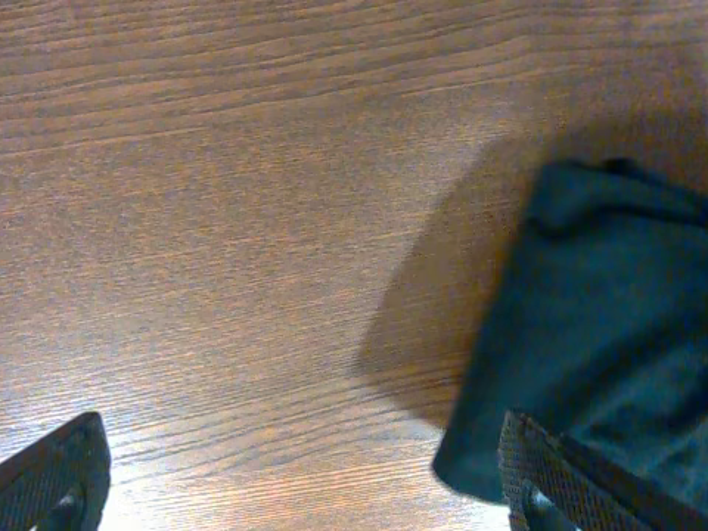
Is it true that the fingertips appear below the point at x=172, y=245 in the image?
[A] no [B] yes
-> B
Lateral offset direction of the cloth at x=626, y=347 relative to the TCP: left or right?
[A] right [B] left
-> A
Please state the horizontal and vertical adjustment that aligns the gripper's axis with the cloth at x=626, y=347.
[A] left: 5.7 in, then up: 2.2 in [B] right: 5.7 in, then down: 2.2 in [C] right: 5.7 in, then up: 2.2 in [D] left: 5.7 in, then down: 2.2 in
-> B
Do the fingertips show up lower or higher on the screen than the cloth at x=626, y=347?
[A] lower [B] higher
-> A
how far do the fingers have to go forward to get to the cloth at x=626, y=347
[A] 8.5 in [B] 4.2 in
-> B
